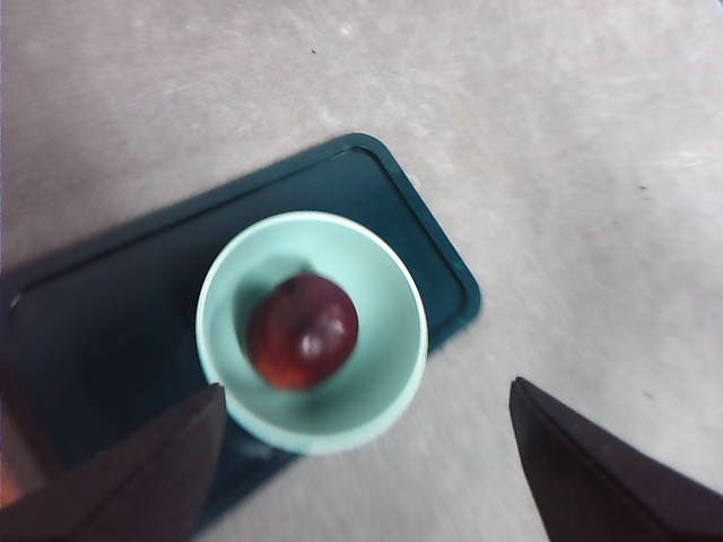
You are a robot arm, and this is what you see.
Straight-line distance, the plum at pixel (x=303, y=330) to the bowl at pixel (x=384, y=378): 5.7cm.
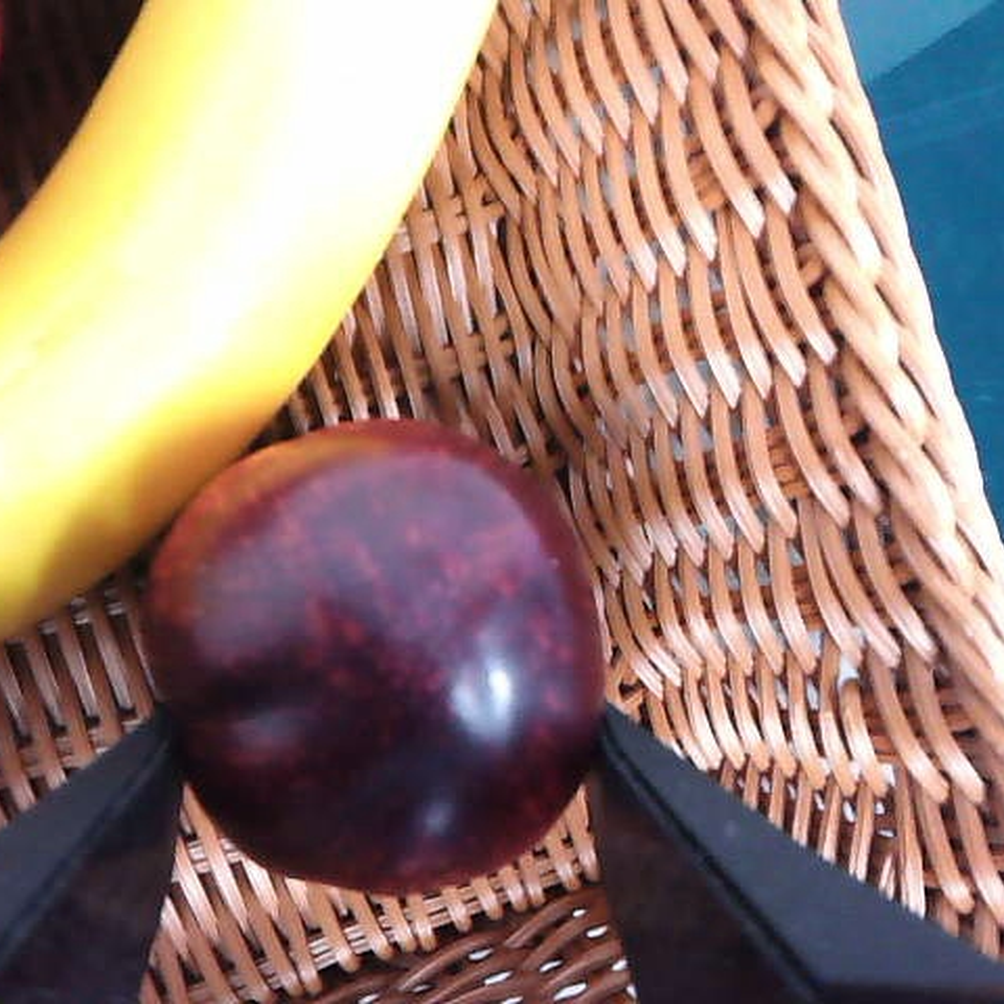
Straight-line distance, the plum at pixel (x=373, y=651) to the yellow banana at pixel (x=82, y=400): 4.7cm.
